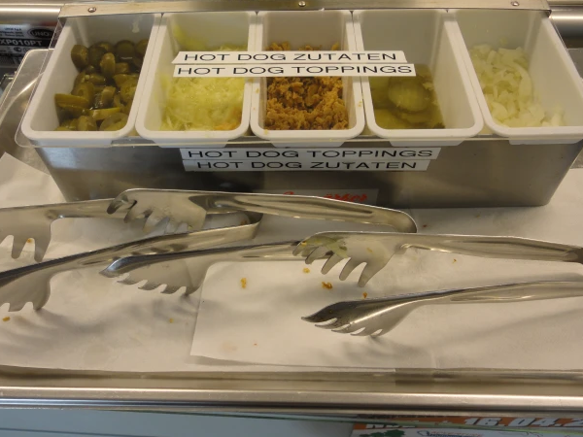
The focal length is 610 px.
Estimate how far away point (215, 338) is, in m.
0.465
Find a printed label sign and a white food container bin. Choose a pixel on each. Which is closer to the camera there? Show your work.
Printed label sign: pixel (308, 159), depth ≈ 49.2 cm
White food container bin: pixel (541, 72), depth ≈ 54.3 cm
Compare the depths: 49.2 < 54.3
Closer to the camera: printed label sign
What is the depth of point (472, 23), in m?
0.559
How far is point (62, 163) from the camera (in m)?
0.498
